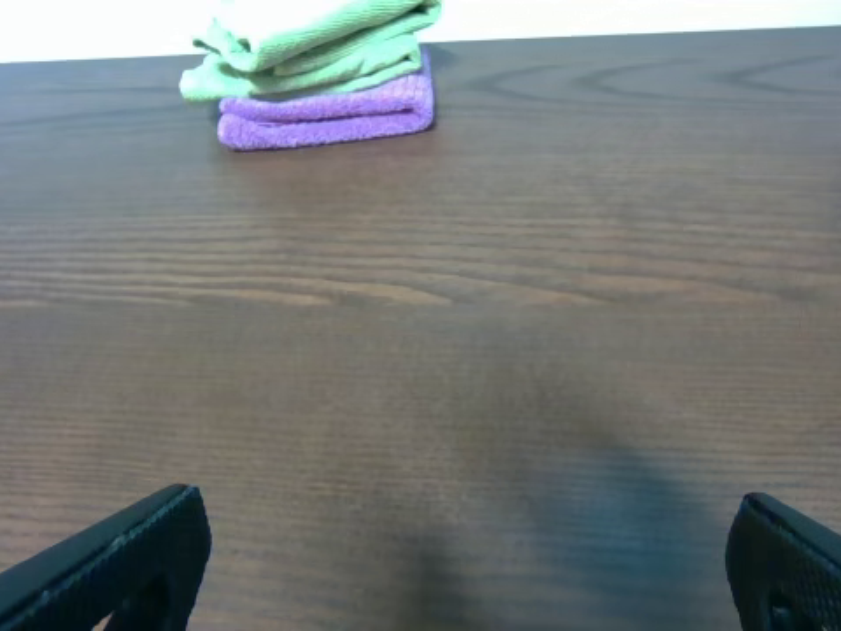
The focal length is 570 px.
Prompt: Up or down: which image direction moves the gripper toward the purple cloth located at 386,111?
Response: Up.

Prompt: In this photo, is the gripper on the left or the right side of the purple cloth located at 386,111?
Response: Right.

